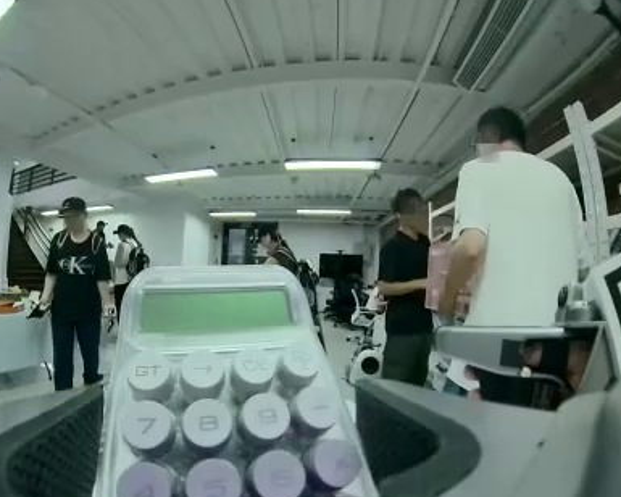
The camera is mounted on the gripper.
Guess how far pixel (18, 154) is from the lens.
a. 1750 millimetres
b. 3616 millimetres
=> a
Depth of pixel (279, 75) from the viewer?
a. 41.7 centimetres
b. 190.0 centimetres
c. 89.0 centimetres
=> b
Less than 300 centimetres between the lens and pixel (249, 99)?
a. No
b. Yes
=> b
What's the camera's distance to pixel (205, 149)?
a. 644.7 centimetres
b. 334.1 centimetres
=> b
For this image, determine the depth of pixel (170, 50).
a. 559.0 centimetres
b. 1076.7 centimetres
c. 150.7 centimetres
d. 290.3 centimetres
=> c
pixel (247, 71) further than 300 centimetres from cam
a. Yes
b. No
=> b
